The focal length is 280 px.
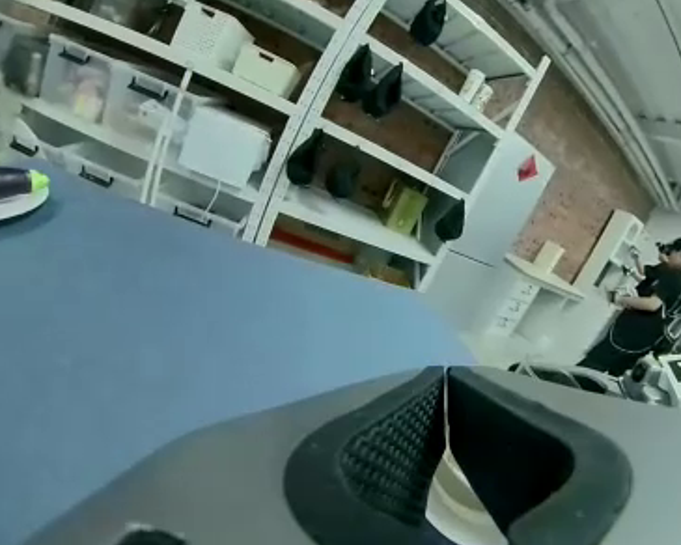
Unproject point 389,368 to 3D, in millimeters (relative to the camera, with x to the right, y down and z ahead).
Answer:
(55, 120, 346)

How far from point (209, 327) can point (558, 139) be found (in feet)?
9.171

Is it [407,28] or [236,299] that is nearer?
[236,299]

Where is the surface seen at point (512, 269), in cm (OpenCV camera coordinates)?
(122.7, 0.9, 178.6)

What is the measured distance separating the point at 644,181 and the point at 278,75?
4138 millimetres

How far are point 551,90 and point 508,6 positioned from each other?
815 mm

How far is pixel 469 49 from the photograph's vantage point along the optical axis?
1.196 meters

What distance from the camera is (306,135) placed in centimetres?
115.5

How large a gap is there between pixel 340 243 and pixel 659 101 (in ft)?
10.498

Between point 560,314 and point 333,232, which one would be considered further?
point 560,314

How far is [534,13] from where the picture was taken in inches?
42.45

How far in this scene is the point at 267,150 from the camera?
1.214 metres

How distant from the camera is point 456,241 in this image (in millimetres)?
1531

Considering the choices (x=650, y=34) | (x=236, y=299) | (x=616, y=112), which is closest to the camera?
(x=236, y=299)

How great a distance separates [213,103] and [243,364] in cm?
133.9

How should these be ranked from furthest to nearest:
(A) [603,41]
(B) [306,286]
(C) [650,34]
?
(A) [603,41] → (C) [650,34] → (B) [306,286]

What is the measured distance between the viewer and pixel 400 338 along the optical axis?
1.342 feet

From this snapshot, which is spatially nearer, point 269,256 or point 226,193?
point 269,256

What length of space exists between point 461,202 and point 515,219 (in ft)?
1.624

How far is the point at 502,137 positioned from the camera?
120.1cm

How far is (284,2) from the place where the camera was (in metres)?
0.892

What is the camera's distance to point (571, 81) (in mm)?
1485

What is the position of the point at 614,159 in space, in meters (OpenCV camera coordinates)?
(2.895, -1.187, 1.904)
